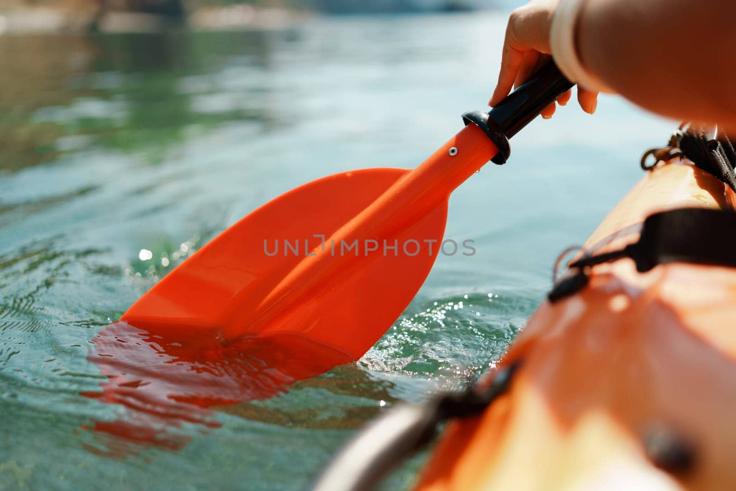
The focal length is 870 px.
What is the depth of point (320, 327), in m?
0.849
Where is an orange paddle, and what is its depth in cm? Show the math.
Pixel: (301, 277)
Edges: (99, 398), (570, 85)
Size in the image = √((570 - 99)² + (398 - 85)²) = 566 px
Actual size ≈ 55.0 cm
Distance = focal length × actual size / size in the image = 870 × 55.0 / 566 = 84.5 cm
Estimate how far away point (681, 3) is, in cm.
53.6
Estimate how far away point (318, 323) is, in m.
0.849
